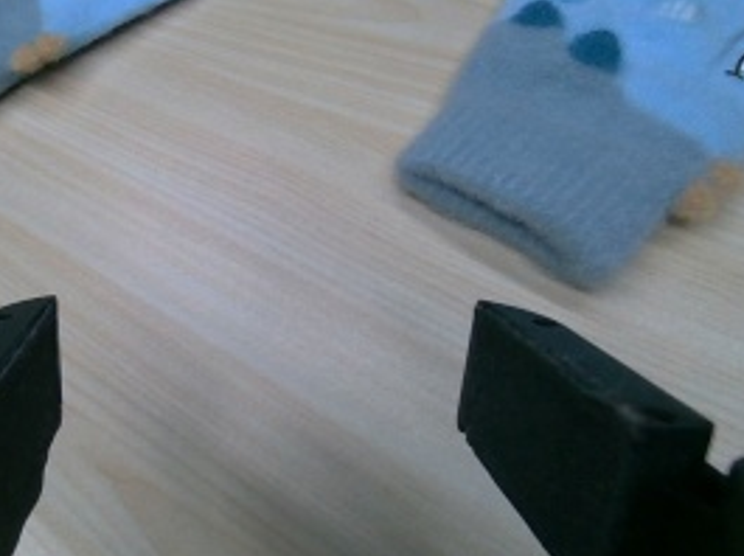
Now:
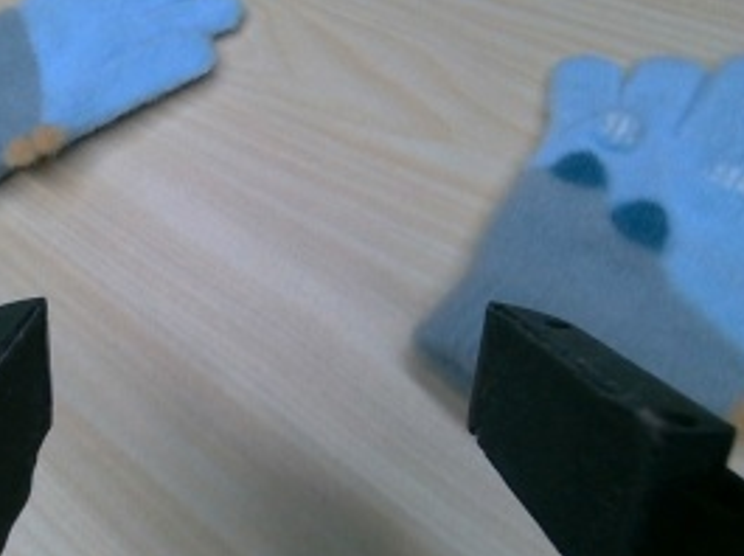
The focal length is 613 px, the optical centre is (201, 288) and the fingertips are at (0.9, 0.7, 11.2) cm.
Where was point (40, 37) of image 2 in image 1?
out of view
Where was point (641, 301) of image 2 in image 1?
[600, 114]
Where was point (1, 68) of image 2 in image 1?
out of view
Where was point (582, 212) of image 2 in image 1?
[541, 49]
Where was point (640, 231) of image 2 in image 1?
[595, 55]
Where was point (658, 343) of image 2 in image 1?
[617, 143]
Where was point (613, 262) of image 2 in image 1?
[573, 87]
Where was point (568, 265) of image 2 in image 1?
[533, 95]
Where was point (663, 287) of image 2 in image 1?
[620, 100]
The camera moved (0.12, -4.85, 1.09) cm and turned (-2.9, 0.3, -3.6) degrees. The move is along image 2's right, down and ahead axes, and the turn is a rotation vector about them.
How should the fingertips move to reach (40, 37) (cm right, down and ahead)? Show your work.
In image 1: out of view, so can't triangulate
Depth ≈ 21.2 cm
Right of the camera = (x − centre x) × depth ÷ focal length = (40 − 201) × 21.2 ÷ 613 = -5.6 cm
Down from the camera = (y − centre y) × depth ÷ focal length = (37 − 288) × 21.2 ÷ 613 = -8.7 cm
From the fingertips = (right, down, depth) − fingertips = (-5.6, -8.7, 21.2) − (0.9, 0.7, 11.2) = (-6.5, -9.4, 10.0) cm
Between the fingers? no
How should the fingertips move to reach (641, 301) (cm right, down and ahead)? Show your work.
In image 1: (600, 114)
Lens distortion: small
Without the rotation = (600, 114) rotated by (2.9, -0.3, 3.6) degrees = (613, 106)
Parallax in y = 106 − 301 = -195 px
Pixels from centre = 106 − 288 = -182 px
Depth = (focal length × move down − pixels from centre × move ahead) ÷ parallax = (613 × (-4.85) − (-182) × 1.09) ÷ (-195) = (-2973.05 − (-198.38)) ÷ (-195) = -2774.67 ÷ (-195) = 14.2 cm
Right of the camera = (x − centre x) × depth ÷ focal length = (641 − 201) × 14.2 ÷ 613 = 10.2 cm
Down from the camera = (y − centre y) × depth ÷ focal length = (301 − 288) × 14.2 ÷ 613 = 0.3 cm
From the fingertips = (right, down, depth) − fingertips = (10.2, 0.3, 14.2) − (0.9, 0.7, 11.2) = (9.3, -0.4, 3.0) cm
Between the fingers? no
